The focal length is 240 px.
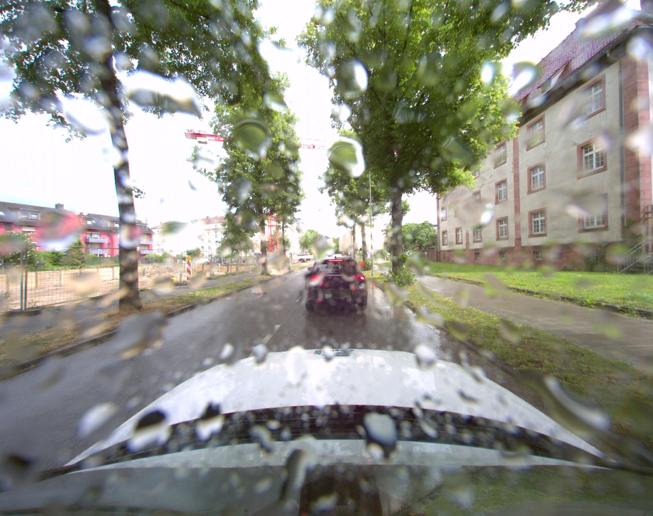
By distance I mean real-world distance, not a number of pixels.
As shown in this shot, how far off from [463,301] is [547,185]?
16.3 m

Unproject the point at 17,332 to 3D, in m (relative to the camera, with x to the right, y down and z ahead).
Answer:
(-6.86, 1.63, 5.33)

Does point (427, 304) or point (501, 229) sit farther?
point (501, 229)

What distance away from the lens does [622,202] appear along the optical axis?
1278 centimetres

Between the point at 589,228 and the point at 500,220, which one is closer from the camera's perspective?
the point at 589,228

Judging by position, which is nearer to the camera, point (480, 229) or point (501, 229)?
point (501, 229)

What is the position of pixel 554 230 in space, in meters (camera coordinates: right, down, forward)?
(15.41, -1.78, 16.83)

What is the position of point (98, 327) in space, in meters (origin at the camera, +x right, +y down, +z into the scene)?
(-5.18, 1.56, 5.44)

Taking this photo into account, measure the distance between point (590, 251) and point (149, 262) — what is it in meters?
74.8

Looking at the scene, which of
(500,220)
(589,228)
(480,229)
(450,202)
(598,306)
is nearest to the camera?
(598,306)

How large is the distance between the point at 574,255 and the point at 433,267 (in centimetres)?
848

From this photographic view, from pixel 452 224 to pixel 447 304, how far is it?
2745 centimetres

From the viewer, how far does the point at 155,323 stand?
6.40m

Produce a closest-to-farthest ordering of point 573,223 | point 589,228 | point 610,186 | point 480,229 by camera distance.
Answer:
point 610,186, point 589,228, point 573,223, point 480,229

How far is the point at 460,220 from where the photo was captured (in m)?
29.0

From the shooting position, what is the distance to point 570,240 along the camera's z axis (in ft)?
51.6

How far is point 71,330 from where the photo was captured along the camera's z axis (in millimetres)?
5168

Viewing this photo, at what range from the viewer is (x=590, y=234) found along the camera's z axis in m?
14.5

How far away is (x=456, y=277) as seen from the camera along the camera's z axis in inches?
498

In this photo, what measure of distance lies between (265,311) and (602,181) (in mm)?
19314

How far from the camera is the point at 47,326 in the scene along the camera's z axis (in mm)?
5787

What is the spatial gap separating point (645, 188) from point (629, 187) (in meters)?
0.50

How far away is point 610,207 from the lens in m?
13.4
